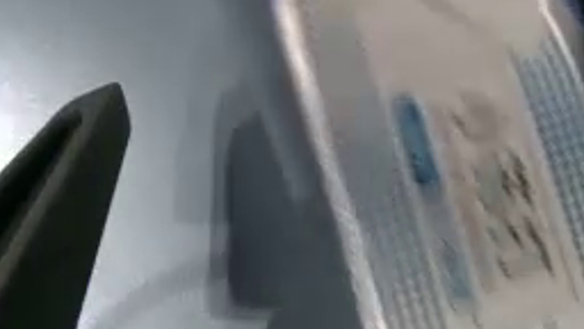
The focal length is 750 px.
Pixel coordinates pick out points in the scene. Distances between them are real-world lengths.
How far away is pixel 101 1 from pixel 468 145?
0.312ft

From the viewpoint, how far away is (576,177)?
149 mm

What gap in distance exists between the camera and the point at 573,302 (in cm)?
14.7

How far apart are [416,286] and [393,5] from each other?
0.182ft

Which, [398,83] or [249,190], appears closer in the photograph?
[398,83]

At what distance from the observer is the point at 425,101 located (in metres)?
0.146

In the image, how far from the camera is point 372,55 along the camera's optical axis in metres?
0.145

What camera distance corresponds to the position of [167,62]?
18.3 cm

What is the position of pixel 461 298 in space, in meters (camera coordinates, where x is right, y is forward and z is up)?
(0.034, 0.145, -0.026)

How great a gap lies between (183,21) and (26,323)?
10.7 centimetres

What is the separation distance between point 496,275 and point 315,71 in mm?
54

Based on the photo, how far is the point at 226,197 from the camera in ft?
0.603

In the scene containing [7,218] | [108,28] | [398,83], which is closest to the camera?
[7,218]

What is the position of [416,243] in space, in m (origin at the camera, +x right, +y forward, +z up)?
(0.024, 0.145, -0.015)

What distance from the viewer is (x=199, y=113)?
18.4cm

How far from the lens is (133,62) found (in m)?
0.182

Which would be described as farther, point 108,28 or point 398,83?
point 108,28

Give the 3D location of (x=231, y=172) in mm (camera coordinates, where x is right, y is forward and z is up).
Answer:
(-14, 184, -2)

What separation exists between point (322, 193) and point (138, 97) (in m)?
0.050

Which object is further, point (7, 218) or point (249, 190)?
point (249, 190)

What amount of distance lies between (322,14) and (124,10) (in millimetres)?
60

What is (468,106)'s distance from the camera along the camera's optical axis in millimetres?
147

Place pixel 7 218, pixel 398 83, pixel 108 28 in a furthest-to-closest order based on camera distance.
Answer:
pixel 108 28
pixel 398 83
pixel 7 218
